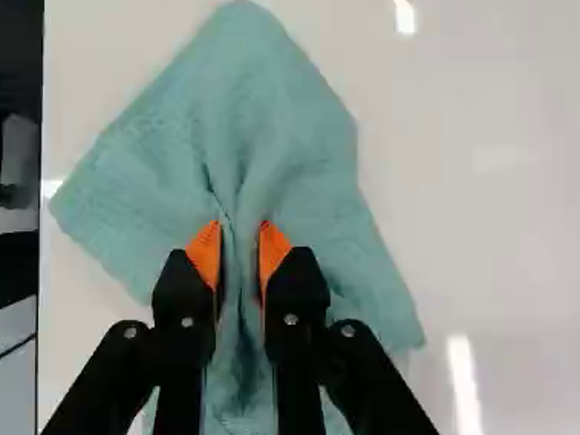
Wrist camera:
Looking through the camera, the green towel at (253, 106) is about 0.197m away.
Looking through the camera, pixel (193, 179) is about 0.184m away.
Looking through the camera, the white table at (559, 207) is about 0.242m away.
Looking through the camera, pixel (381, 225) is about 0.231m away.
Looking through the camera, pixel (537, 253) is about 0.238m away.
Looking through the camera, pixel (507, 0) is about 0.249m away.
